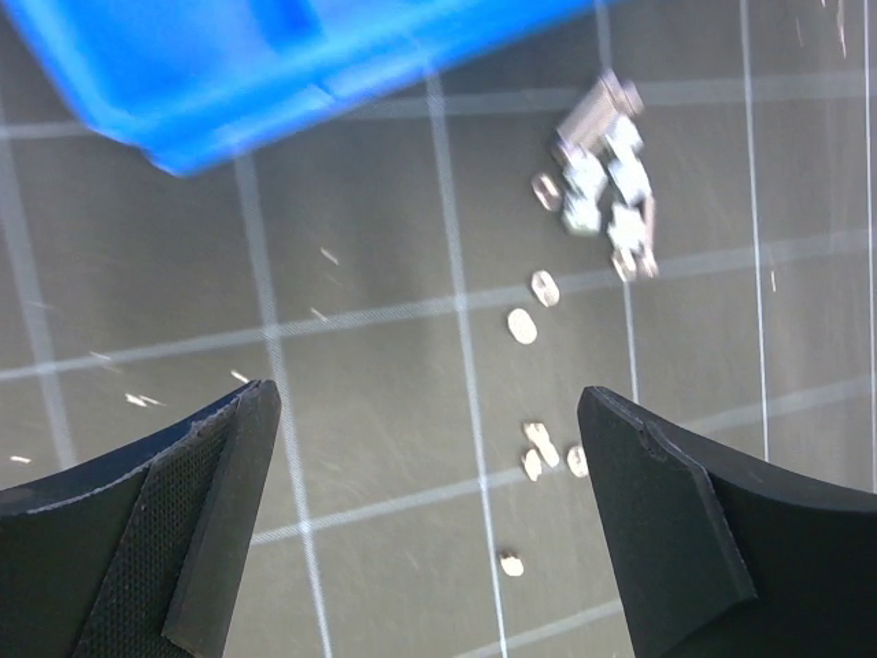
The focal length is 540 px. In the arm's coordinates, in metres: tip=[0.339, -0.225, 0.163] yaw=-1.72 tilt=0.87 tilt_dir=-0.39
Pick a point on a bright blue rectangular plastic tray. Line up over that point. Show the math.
Bright blue rectangular plastic tray: at (254, 82)
Going straight down, the gripper lands at: (354, 354)
Offset right in the picture ≈ -0.047 m
Offset up in the picture ≈ 0.104 m
Picture right, in the arm's axes = (cos(yaw), sin(yaw)) = (cos(-1.72), sin(-1.72)) = (-0.149, -0.989)
Picture up, in the arm's axes = (-sin(yaw), cos(yaw)) = (0.989, -0.149)
Move = offset right × picture right + offset up × picture up = -0.047 × (-0.149, -0.989) + 0.104 × (0.989, -0.149) = (0.110, 0.031) m
Target = tip + move = (0.339, -0.225) + (0.110, 0.031) = (0.449, -0.194) m
Length of the move = √(0.110² + 0.031²) = 0.114 m
Lined up to begin with (within 0.02 m)? 0.114 ≥ 0.02, so no
